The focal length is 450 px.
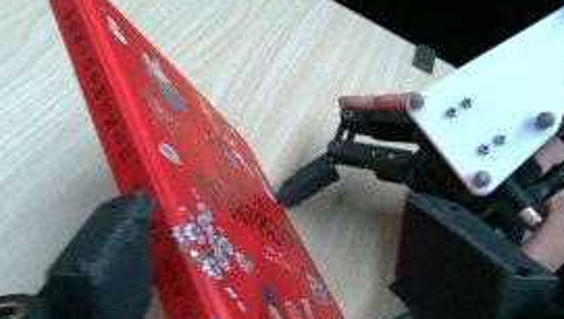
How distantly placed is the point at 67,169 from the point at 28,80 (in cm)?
7.8

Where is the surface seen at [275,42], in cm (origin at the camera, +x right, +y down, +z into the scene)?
(-0.7, -10.3, 41.2)

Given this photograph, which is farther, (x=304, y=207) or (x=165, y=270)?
(x=304, y=207)

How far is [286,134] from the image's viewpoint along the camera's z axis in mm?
341

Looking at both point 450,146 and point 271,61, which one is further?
point 271,61

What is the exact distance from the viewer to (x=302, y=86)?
1.263 ft

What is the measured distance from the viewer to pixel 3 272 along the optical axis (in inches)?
8.06

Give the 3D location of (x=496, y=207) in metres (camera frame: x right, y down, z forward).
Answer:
(0.103, 0.024, 0.229)

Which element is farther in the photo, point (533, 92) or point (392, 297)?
point (392, 297)

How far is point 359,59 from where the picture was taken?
1.450 ft

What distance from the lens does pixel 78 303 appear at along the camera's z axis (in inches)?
2.51

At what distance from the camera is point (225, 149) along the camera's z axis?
22.1 cm

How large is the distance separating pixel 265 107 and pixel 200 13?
4.59 inches

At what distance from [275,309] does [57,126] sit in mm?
209

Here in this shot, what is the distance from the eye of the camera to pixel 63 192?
24.4cm

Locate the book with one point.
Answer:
[213,215]

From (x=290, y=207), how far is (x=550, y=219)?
0.140 metres

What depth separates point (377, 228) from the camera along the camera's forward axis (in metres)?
0.314
